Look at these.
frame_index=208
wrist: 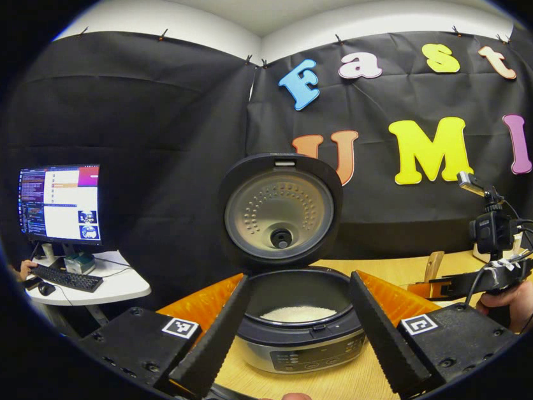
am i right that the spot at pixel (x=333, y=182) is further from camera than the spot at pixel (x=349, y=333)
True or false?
True
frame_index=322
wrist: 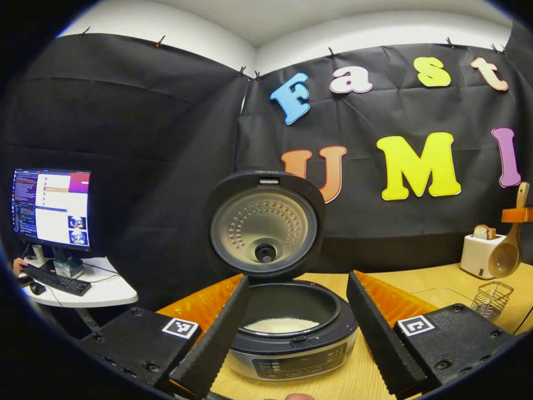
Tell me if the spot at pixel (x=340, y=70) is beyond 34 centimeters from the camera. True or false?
True
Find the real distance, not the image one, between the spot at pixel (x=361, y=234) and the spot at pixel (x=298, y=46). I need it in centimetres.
~181.8 centimeters
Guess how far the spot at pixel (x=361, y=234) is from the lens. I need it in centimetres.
~72.0 centimeters
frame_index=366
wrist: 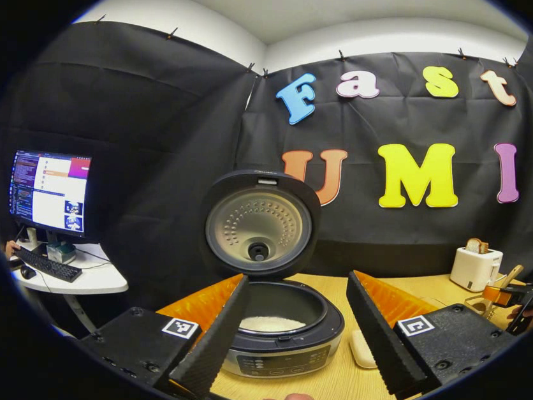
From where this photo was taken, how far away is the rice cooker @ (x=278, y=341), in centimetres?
~18.7 centimeters
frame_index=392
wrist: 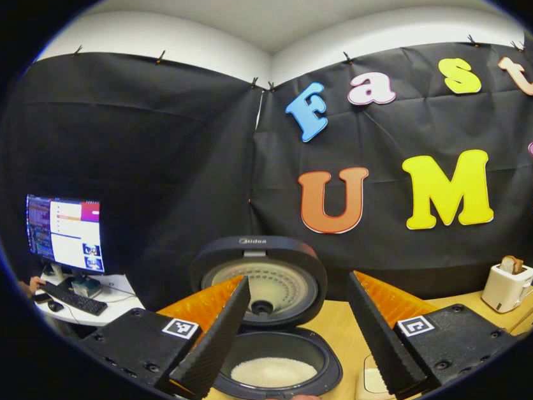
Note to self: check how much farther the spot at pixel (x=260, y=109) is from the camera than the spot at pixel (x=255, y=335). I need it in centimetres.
~77.7 centimeters
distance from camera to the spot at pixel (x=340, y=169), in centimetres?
~75.9 centimeters
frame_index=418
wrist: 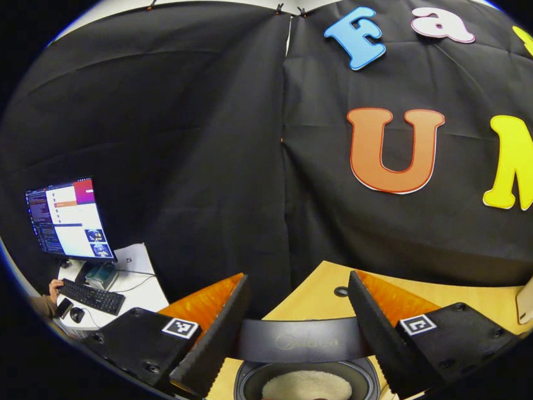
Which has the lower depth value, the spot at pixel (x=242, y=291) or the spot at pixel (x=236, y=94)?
The spot at pixel (x=242, y=291)
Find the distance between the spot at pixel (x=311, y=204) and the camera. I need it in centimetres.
~75.6 centimeters
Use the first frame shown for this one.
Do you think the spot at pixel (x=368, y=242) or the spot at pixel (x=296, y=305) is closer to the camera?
The spot at pixel (x=296, y=305)
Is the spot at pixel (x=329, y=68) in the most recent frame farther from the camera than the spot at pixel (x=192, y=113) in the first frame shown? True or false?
False
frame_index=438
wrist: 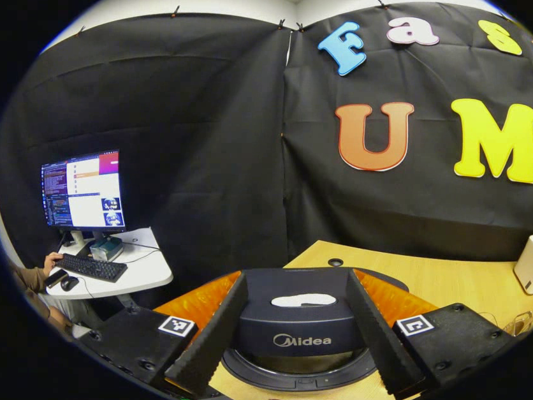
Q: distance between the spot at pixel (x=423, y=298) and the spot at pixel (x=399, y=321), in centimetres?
~50.1 centimeters
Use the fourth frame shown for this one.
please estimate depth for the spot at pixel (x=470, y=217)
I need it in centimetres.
~39.5 centimeters
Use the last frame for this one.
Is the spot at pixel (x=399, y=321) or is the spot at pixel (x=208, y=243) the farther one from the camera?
The spot at pixel (x=208, y=243)
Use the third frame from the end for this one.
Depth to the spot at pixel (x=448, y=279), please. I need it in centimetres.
~44.0 centimeters
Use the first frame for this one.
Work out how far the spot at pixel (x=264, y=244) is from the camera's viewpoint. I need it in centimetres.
~36.6 centimeters
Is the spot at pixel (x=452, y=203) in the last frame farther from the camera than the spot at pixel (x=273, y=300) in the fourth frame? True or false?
True
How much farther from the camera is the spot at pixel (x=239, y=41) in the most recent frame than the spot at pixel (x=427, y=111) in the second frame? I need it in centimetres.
12.9 centimeters
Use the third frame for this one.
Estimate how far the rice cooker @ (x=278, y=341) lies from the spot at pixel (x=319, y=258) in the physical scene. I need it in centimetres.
~65.9 centimeters
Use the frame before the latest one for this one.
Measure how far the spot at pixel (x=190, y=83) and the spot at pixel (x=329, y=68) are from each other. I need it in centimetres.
~50.1 centimeters
